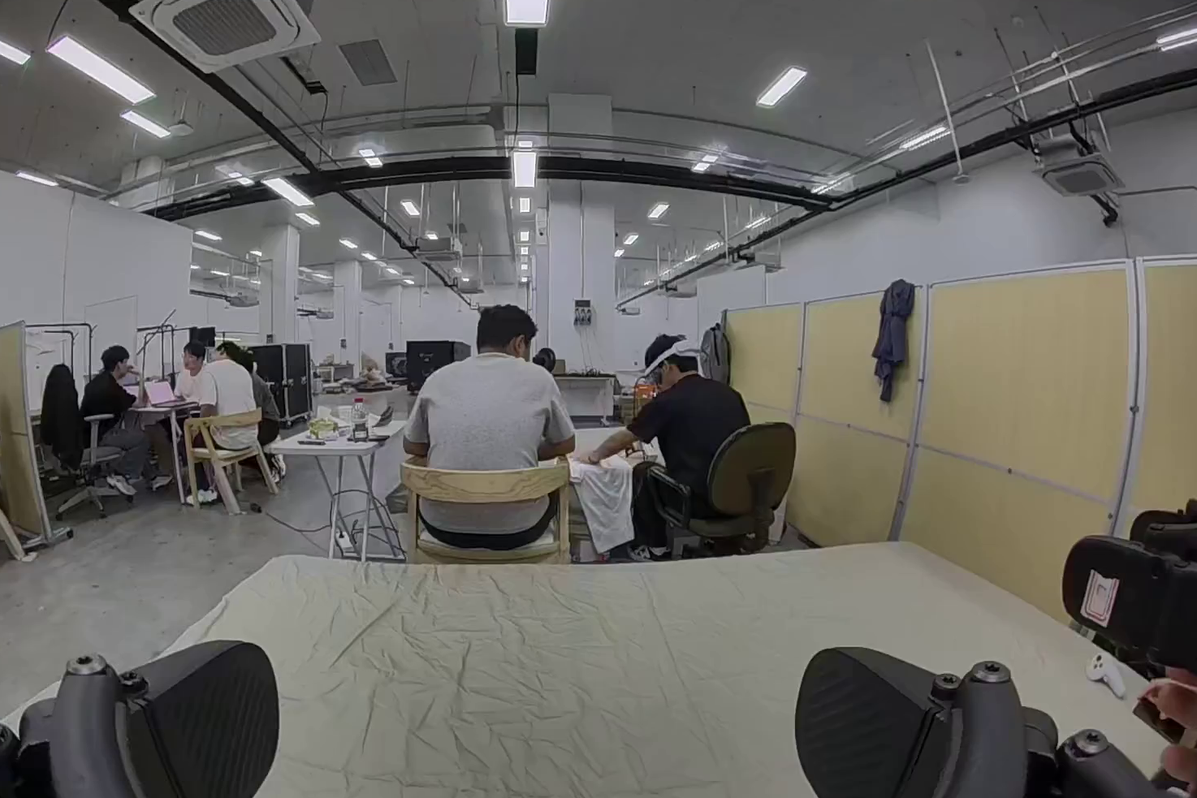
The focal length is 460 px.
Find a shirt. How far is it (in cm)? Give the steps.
Position in the image: (695, 415)
Opposite edges: (664, 462), (720, 382)
Apparent size = sqrt((720 - 664)^2 + (462 - 382)^2) = 98 px
Physical size: about 41.1 cm
Depth = focal length * physical size / apparent size = 460 * 41.1 / 98 = 192.9 cm
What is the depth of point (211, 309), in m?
6.310
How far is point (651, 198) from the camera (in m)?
6.949
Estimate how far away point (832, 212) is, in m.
6.829
